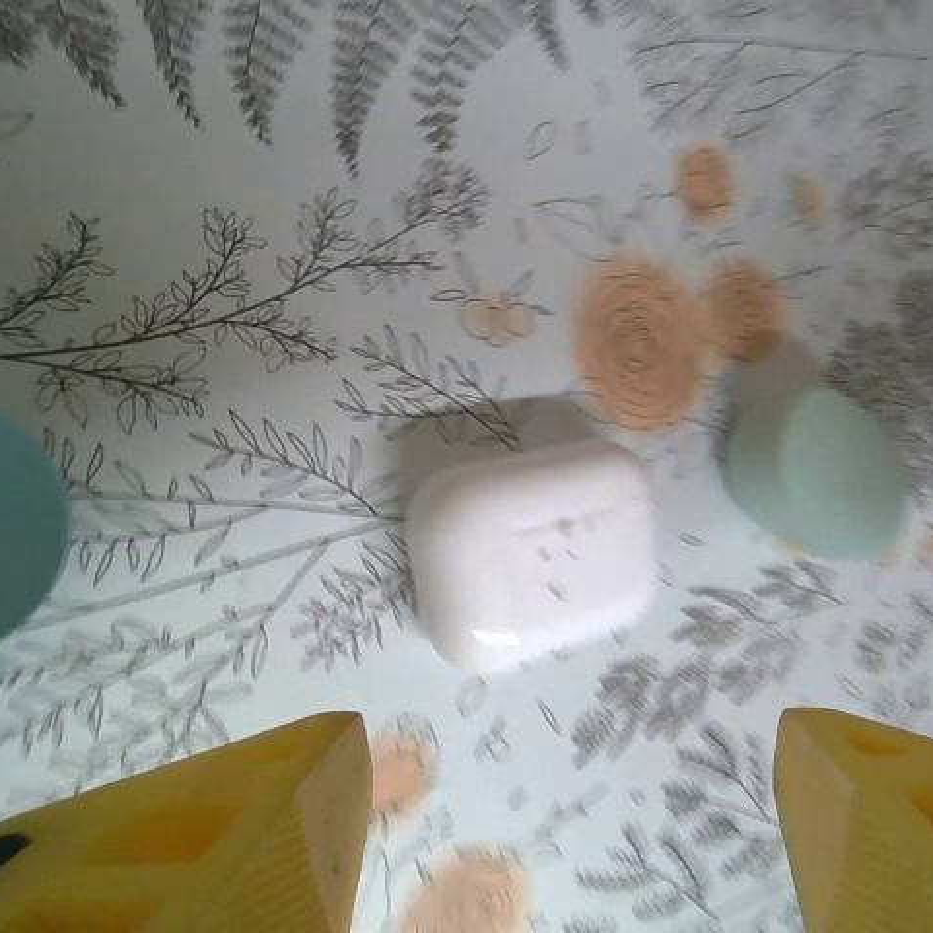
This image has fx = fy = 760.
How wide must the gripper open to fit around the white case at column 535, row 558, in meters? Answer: 0.055 meters, roughly.
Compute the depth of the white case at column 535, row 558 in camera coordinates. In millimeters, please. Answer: That's 155 millimeters.
